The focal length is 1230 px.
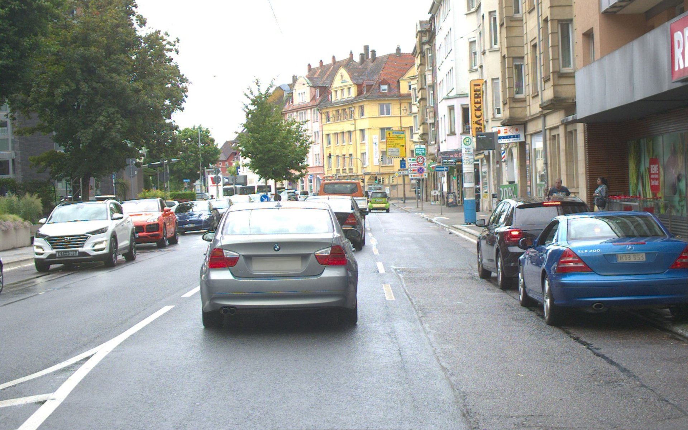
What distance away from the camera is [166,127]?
67.5m

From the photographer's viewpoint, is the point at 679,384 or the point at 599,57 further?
the point at 599,57

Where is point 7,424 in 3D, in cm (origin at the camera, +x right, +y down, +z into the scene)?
(-231, 147, 847)

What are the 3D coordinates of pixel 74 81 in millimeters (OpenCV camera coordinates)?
(-12505, -6026, 57522)

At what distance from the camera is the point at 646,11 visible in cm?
3310

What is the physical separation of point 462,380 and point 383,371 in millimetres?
825

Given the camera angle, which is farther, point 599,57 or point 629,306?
point 599,57

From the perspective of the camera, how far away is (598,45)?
36.1 m

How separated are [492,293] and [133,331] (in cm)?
640

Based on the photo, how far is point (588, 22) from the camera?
3669cm

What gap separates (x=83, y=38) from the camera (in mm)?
57690

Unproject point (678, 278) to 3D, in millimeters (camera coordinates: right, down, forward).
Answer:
(3661, 739, 13346)

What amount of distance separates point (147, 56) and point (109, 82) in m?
2.99

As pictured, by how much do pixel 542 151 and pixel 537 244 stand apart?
33651 mm

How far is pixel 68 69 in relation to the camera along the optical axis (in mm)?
60381

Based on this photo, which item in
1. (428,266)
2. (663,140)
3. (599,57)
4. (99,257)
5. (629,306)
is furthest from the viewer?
(599,57)

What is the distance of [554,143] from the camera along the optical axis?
4457 cm

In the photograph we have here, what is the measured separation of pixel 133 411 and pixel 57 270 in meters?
20.7

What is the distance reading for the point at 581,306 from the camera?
13.5 m

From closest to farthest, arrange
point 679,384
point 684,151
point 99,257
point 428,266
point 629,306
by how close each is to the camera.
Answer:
point 679,384 → point 629,306 → point 428,266 → point 99,257 → point 684,151

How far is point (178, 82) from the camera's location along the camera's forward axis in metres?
61.8

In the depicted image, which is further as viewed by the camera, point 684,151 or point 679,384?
point 684,151

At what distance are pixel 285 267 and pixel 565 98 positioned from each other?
88.3 ft
